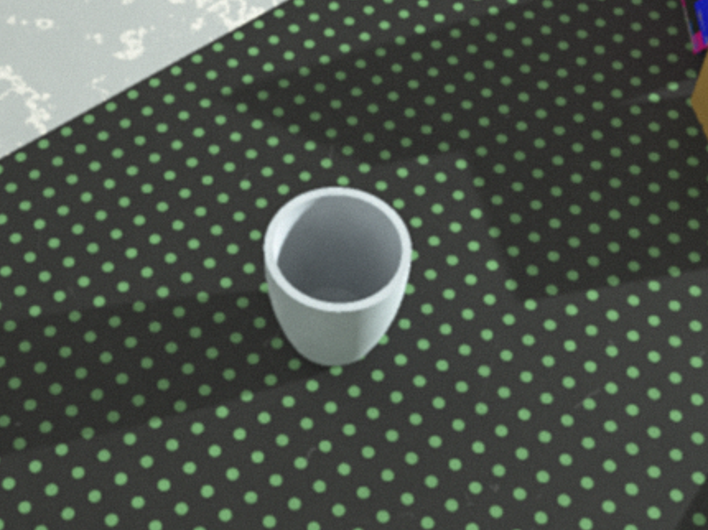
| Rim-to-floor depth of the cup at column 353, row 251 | 5 centimetres |
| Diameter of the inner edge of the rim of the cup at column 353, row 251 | 5 centimetres |
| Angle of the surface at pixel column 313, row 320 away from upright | 2 degrees |
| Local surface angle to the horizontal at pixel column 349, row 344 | 81 degrees |
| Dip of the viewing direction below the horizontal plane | 58 degrees |
